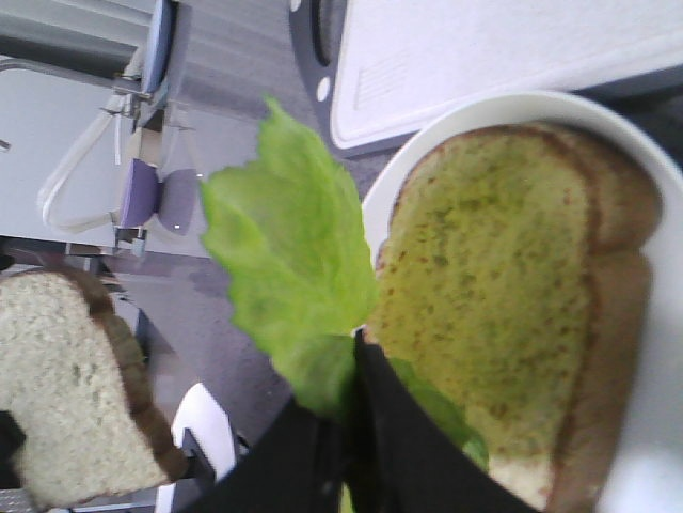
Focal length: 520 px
What's the offset between my fingertips and the plate seen at (646,476), per axis of my own frame?
A) right by 7.2 centimetres, down by 2.7 centimetres and forward by 0.3 centimetres B) right by 7.2 centimetres, up by 2.7 centimetres and forward by 0.3 centimetres C) left by 7.2 centimetres, down by 2.7 centimetres and forward by 0.3 centimetres D) left by 7.2 centimetres, up by 2.7 centimetres and forward by 0.3 centimetres
A
